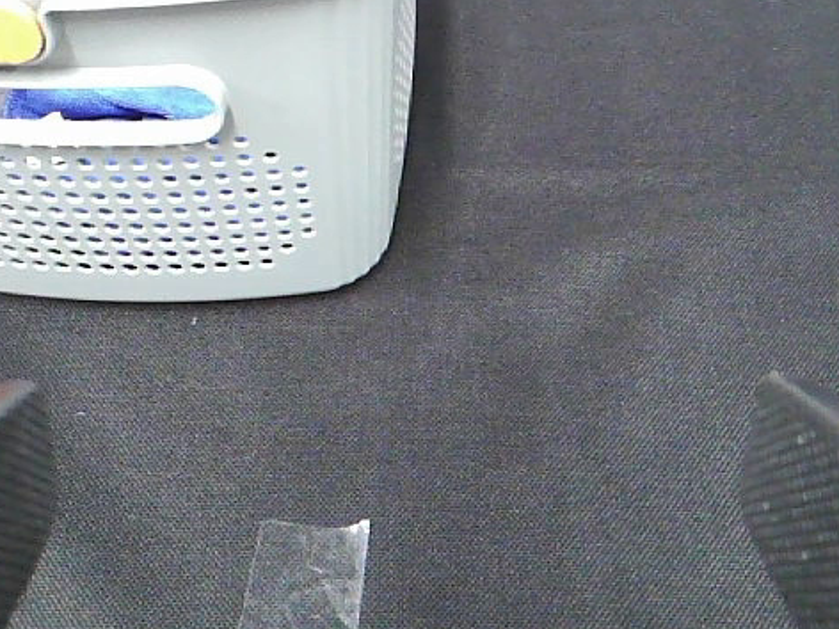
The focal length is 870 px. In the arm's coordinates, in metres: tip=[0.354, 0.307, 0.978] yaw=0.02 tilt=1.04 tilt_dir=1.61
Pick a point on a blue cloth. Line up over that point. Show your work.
Blue cloth: at (102, 105)
Going straight down, the gripper lands: below the image
Gap right in the image ≈ -0.137 m
Gap up in the image ≈ 0.240 m
Image right, in the arm's axes = (cos(yaw), sin(yaw)) = (cos(0.02), sin(0.02)) = (1.000, 0.020)
Image up, in the arm's axes = (-sin(yaw), cos(yaw)) = (-0.020, 1.000)
Move = gap right × image right + gap up × image up = -0.137 × (1.000, 0.020) + 0.240 × (-0.020, 1.000) = (-0.142, 0.237) m
Goal = tip + move = (0.354, 0.307) + (-0.142, 0.237) = (0.212, 0.544) m
Distance to move = √((-0.142)² + 0.237²) = 0.276 m
Already lined up (within 0.02 m)? 0.276 ≥ 0.02, so no
